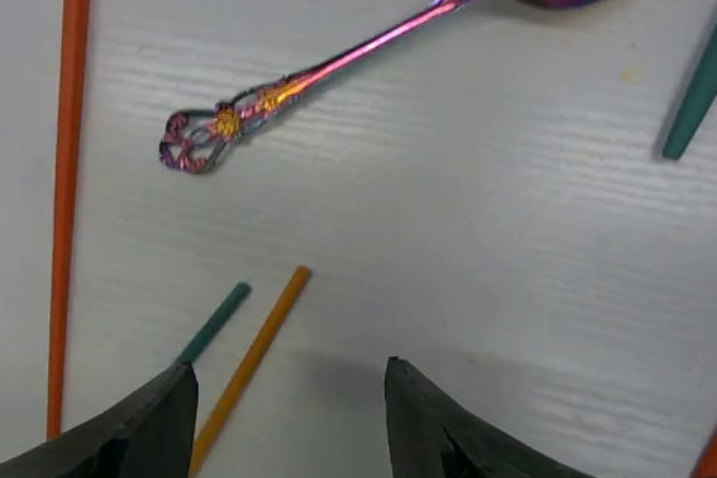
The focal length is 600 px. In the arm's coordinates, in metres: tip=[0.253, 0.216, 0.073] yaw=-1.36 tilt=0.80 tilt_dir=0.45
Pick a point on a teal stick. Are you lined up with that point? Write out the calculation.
Teal stick: pixel (217, 323)
Where the gripper would land if lowered straight down: (331, 342)
Gap right in the image ≈ -0.040 m
Gap up in the image ≈ 0.006 m
Image right, in the arm's axes = (cos(yaw), sin(yaw)) = (cos(-1.36), sin(-1.36)) = (0.209, -0.978)
Image up, in the arm's axes = (-sin(yaw), cos(yaw)) = (0.978, 0.209)
Move = gap right × image right + gap up × image up = -0.040 × (0.209, -0.978) + 0.006 × (0.978, 0.209) = (-0.002, 0.040) m
Goal = tip + move = (0.253, 0.216) + (-0.002, 0.040) = (0.251, 0.256) m
Length of the move = √((-0.002)² + 0.040²) = 0.040 m
Lined up (within 0.02 m)? 0.040 ≥ 0.02, so no
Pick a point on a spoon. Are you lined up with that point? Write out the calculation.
Spoon: pixel (338, 62)
Where the gripper would land if lowered straight down: (331, 342)
Gap right in the image ≈ 0.005 m
Gap up in the image ≈ 0.087 m
Image right, in the arm's axes = (cos(yaw), sin(yaw)) = (cos(-1.36), sin(-1.36)) = (0.209, -0.978)
Image up, in the arm's axes = (-sin(yaw), cos(yaw)) = (0.978, 0.209)
Move = gap right × image right + gap up × image up = 0.005 × (0.209, -0.978) + 0.087 × (0.978, 0.209) = (0.086, 0.013) m
Goal = tip + move = (0.253, 0.216) + (0.086, 0.013) = (0.339, 0.229) m
Length of the move = √(0.086² + 0.013²) = 0.087 m
Lined up (within 0.02 m)? 0.087 ≥ 0.02, so no
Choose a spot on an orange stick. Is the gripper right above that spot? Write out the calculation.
Orange stick: pixel (253, 363)
Where the gripper would land if lowered straight down: (331, 342)
Gap right in the image ≈ -0.027 m
Gap up in the image ≈ -0.007 m
Image right, in the arm's axes = (cos(yaw), sin(yaw)) = (cos(-1.36), sin(-1.36)) = (0.209, -0.978)
Image up, in the arm's axes = (-sin(yaw), cos(yaw)) = (0.978, 0.209)
Move = gap right × image right + gap up × image up = -0.027 × (0.209, -0.978) + (-0.007) × (0.978, 0.209) = (-0.012, 0.025) m
Goal = tip + move = (0.253, 0.216) + (-0.012, 0.025) = (0.241, 0.241) m
Length of the move = √((-0.012)² + 0.025²) = 0.028 m
Lined up (within 0.02 m)? 0.028 ≥ 0.02, so no
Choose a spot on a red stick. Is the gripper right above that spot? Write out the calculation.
Red stick: pixel (68, 160)
Where the gripper would land if lowered straight down: (331, 342)
Gap right in the image ≈ -0.090 m
Gap up in the image ≈ 0.062 m
Image right, in the arm's axes = (cos(yaw), sin(yaw)) = (cos(-1.36), sin(-1.36)) = (0.209, -0.978)
Image up, in the arm's axes = (-sin(yaw), cos(yaw)) = (0.978, 0.209)
Move = gap right × image right + gap up × image up = -0.090 × (0.209, -0.978) + 0.062 × (0.978, 0.209) = (0.042, 0.101) m
Goal = tip + move = (0.253, 0.216) + (0.042, 0.101) = (0.295, 0.317) m
Length of the move = √(0.042² + 0.101²) = 0.109 m
Lined up (within 0.02 m)? 0.109 ≥ 0.02, so no
